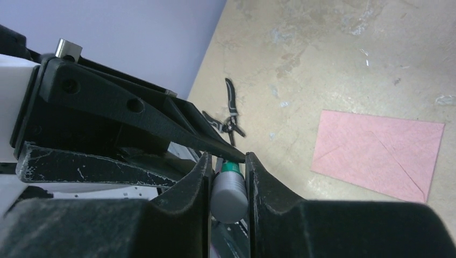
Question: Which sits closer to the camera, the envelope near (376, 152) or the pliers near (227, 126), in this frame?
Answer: The envelope

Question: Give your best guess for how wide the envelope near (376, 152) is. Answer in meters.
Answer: Approximately 0.108 meters

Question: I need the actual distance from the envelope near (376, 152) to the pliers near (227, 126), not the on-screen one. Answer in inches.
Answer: Approximately 13.0 inches

